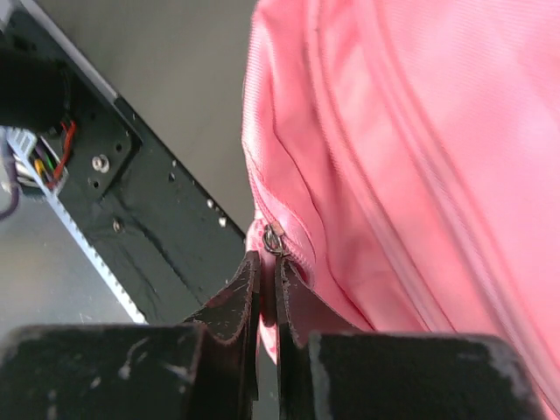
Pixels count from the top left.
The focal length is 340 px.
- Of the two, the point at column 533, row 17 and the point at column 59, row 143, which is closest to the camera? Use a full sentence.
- Of the point at column 59, row 143 and the point at column 533, row 17, the one nearer the lens is the point at column 533, row 17.
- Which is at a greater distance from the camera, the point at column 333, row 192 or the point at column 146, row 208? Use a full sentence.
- In this photo, of the point at column 333, row 192 and the point at column 146, row 208, the more distant one is the point at column 146, row 208.
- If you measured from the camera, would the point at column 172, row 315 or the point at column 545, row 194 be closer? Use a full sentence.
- Of the two, the point at column 172, row 315 and the point at column 545, row 194, the one nearest the camera is the point at column 545, row 194.
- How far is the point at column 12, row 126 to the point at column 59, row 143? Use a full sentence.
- The actual distance between the point at column 12, row 126 and the point at column 59, row 143 is close to 3.6 centimeters.
